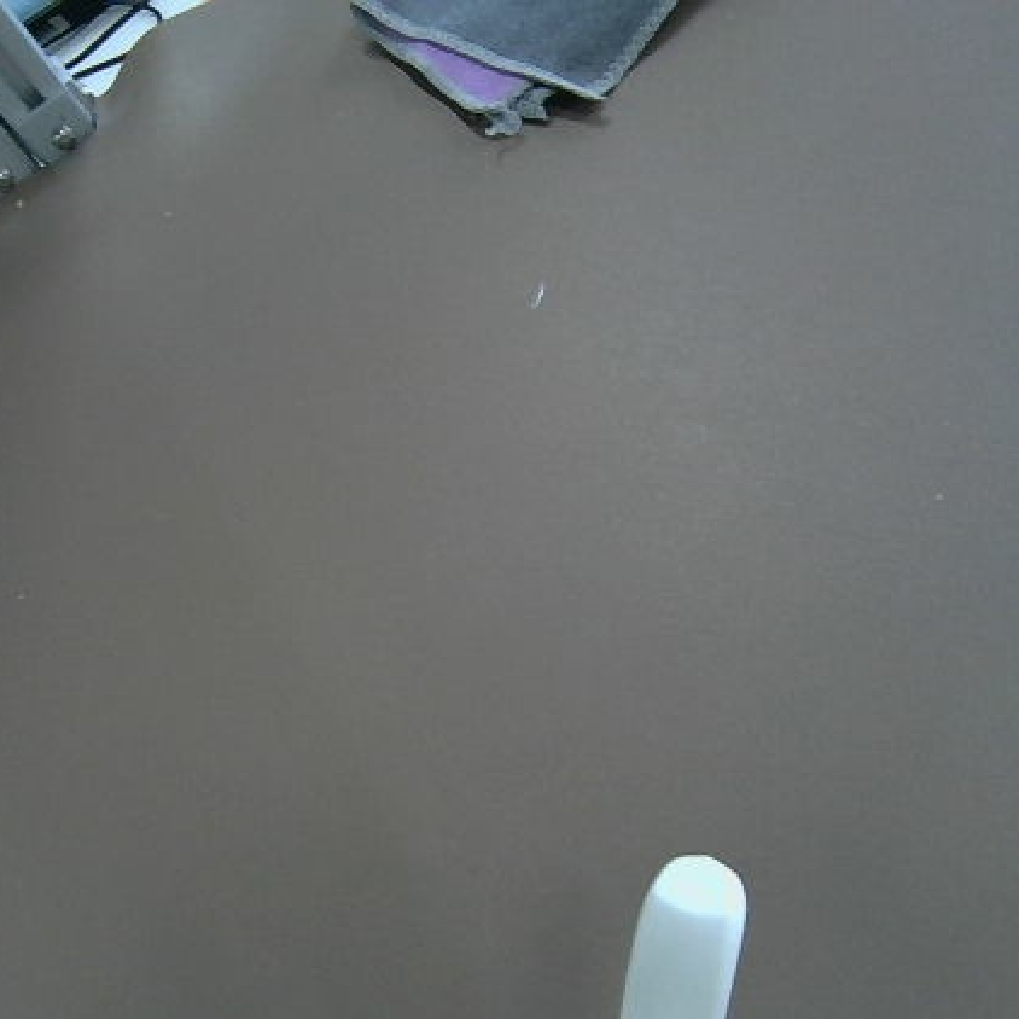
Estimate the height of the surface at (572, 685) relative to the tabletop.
Roughly 0.0 cm
